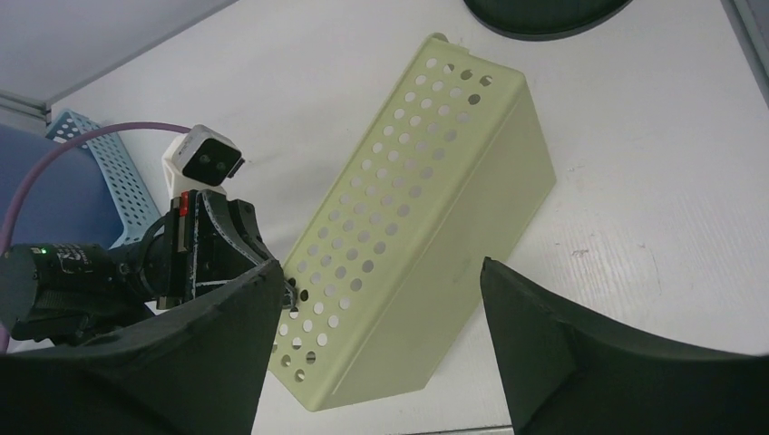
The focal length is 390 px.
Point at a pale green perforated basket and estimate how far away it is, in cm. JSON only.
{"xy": [444, 183], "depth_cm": 25.5}
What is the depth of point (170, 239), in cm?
29.4
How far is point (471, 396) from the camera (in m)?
0.45
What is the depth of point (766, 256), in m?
0.38
